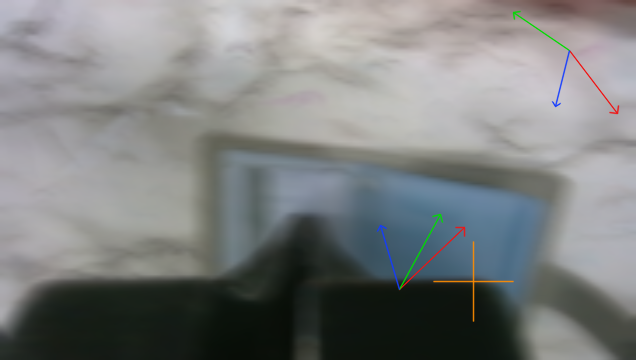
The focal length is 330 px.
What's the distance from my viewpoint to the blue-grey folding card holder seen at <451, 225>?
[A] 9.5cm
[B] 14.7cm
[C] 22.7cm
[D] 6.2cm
[B] 14.7cm
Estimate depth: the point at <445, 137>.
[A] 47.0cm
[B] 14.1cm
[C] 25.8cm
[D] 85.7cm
[B] 14.1cm
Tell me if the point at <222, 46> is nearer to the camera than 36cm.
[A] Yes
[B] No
[A] Yes
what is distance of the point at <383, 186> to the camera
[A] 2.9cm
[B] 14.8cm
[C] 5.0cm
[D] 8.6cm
[B] 14.8cm
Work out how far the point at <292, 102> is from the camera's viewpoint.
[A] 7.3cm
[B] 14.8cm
[B] 14.8cm
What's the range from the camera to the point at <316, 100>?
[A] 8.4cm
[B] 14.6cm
[B] 14.6cm
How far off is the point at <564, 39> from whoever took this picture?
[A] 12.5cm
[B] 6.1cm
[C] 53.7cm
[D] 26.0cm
[A] 12.5cm
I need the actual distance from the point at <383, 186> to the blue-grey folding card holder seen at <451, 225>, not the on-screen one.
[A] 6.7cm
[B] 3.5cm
[B] 3.5cm
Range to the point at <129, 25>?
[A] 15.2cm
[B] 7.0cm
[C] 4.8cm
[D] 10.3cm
[A] 15.2cm
